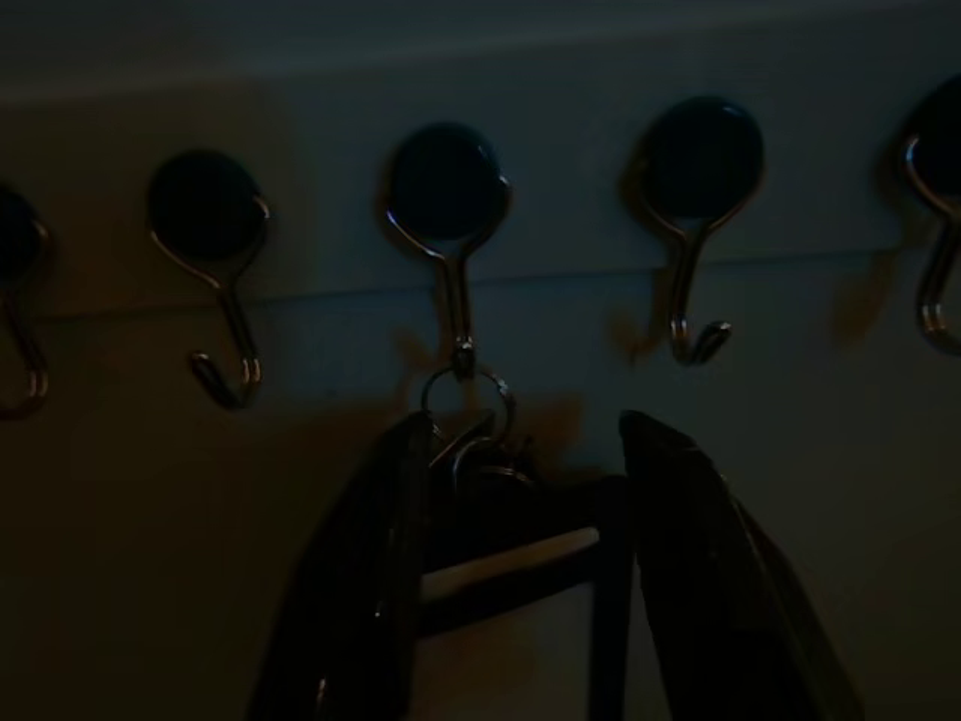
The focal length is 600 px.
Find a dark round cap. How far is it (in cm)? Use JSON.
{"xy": [204, 211], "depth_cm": 10.4}
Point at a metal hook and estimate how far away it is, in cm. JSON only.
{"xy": [933, 286], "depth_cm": 11.4}
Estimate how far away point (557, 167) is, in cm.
10.5
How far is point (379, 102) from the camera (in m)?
0.101
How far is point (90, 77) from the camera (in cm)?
9.9
